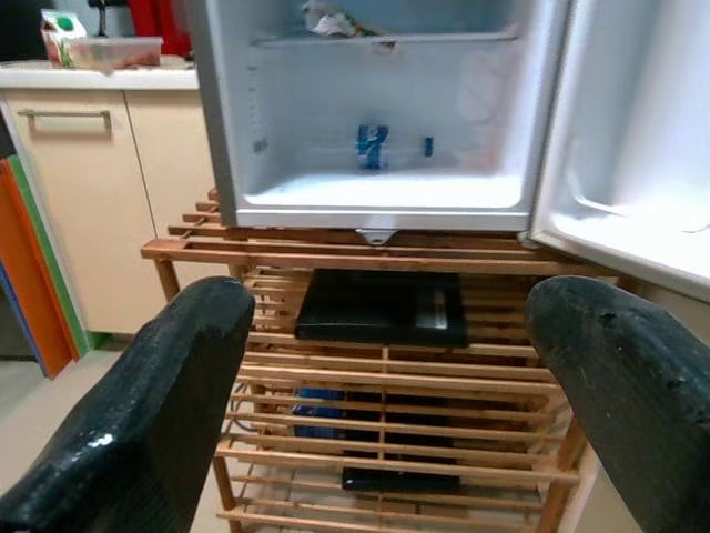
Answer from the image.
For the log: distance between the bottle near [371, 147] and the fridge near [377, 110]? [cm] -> 6.5cm
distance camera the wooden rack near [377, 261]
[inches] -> 20.9in
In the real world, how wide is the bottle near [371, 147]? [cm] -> 4.2cm
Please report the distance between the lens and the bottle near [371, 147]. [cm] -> 67.9cm
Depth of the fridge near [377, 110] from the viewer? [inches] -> 27.4in
